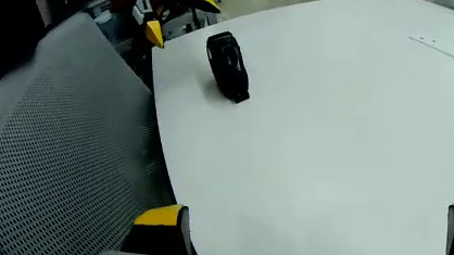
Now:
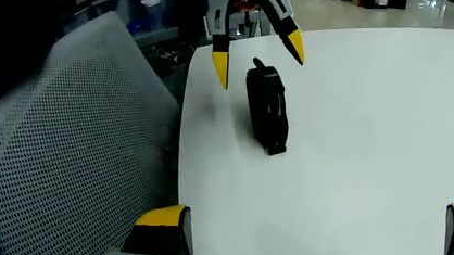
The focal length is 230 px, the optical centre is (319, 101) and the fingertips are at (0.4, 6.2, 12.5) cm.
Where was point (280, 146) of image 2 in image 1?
[243, 94]
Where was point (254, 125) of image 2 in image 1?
[218, 81]
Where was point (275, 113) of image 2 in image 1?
[235, 66]
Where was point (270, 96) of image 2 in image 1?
[229, 51]
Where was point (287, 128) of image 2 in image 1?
[247, 79]
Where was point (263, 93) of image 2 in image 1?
[221, 52]
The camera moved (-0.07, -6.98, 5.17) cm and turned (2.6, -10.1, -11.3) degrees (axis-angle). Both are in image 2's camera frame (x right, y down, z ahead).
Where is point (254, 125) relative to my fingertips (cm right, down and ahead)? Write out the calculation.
Same point in image 1: (218, 81)
Lens distortion: too large to triangulate
Estimated depth ~ 30.1 cm
Right of the camera ~ -8.7 cm
Down from the camera ~ 3.2 cm
Offset = (right, down, depth) - fingertips = (-8.7, 3.2, 30.1) - (0.4, 6.2, 12.5) = (-9.1, -3.0, 17.6) cm
Is that point where the fingertips would close? no
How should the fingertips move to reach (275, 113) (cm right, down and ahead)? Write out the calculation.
Same point in image 1: (235, 66)
Lens distortion: too large to triangulate
Estimated depth ~ 27.7 cm
Right of the camera = (x - centre x) * depth / focal length = (275 - 319) * 27.7 / 230 = -5.3 cm
Down from the camera = (y - centre y) * depth / focal length = (113 - 101) * 27.7 / 230 = 1.4 cm
Offset = (right, down, depth) - fingertips = (-5.3, 1.4, 27.7) - (0.4, 6.2, 12.5) = (-5.7, -4.8, 15.2) cm
Is that point where the fingertips would close? no
